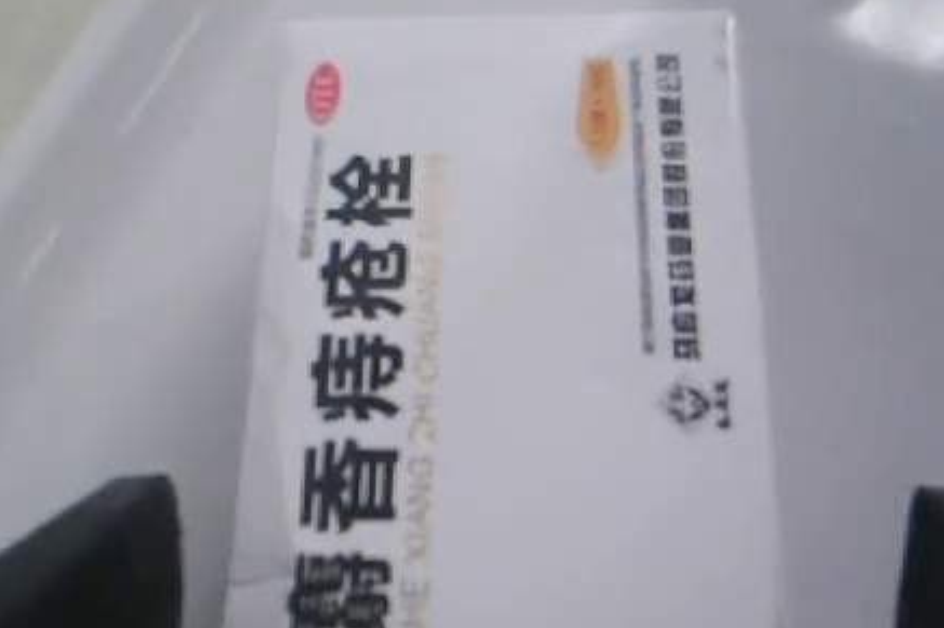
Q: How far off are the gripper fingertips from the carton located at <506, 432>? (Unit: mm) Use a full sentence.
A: Right now, the carton located at <506, 432> is 16 millimetres from the gripper tips.
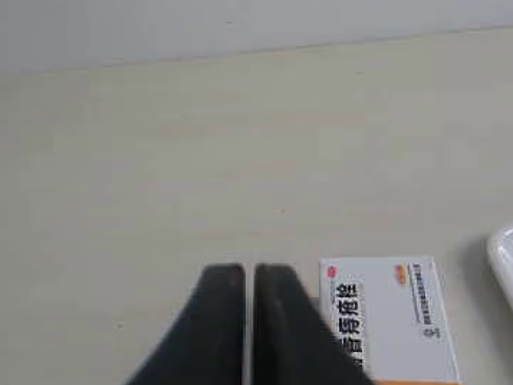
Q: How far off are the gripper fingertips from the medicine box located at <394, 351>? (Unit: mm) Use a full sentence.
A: Right now, the medicine box located at <394, 351> is 238 millimetres from the gripper tips.
